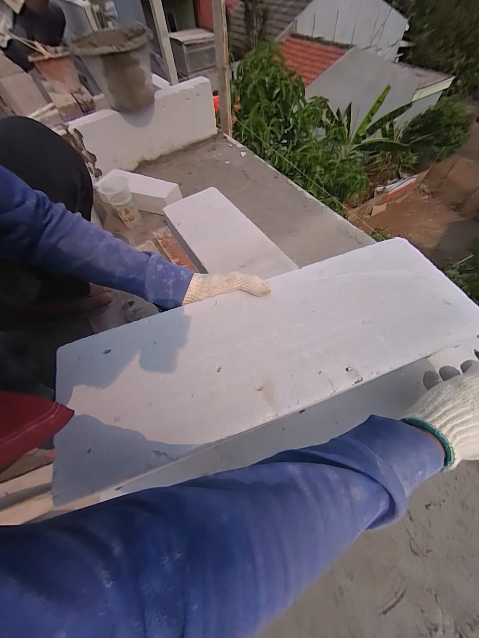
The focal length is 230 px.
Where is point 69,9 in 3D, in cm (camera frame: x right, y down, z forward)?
(-111.5, -203.1, 150.0)

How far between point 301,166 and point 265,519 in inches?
110.67

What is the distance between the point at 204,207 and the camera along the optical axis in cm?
73.0

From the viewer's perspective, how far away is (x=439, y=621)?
0.335 meters

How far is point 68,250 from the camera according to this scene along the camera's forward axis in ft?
1.068

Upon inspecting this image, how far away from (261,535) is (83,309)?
683 millimetres

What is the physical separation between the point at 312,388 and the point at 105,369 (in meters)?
0.284

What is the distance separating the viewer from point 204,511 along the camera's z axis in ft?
0.601

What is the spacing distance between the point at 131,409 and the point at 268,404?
0.571 ft

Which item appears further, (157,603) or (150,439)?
(150,439)

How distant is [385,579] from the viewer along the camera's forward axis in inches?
14.19

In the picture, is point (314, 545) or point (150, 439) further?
point (150, 439)

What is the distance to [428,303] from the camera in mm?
342

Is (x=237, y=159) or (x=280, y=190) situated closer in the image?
(x=280, y=190)

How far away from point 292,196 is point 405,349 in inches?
29.39

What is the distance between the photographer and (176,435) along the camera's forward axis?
0.274m

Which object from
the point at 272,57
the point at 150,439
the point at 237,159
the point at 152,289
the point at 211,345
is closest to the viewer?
the point at 150,439

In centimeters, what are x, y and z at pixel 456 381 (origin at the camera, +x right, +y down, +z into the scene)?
(24.4, 7.1, 25.8)

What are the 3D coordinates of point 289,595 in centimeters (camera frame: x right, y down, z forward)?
(3.4, 19.0, 15.7)

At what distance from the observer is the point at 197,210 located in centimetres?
72.4

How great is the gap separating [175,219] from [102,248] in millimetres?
429

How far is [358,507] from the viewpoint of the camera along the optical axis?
0.192 metres

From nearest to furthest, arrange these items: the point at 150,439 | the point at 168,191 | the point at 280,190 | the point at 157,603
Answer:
the point at 157,603, the point at 150,439, the point at 168,191, the point at 280,190
